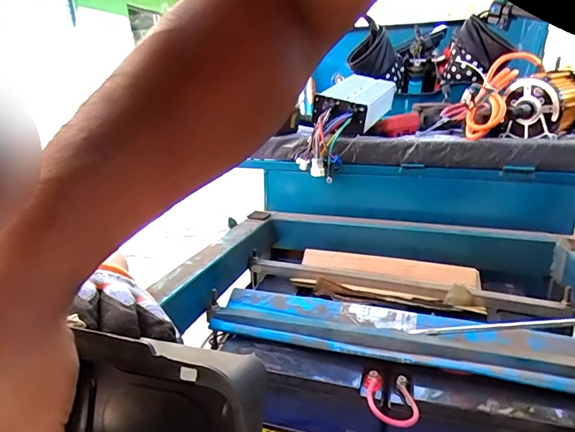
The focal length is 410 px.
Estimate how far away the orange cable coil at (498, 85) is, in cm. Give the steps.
Endpoints: (528, 52), (465, 138)
Real span ≈ 21.6 cm
Span in pixels = √((528 − 465)² + (138 − 52)²) = 107 px
Depth = focal length × real span ÷ span in pixels = 410 × 21.6 ÷ 107 = 82.8 cm
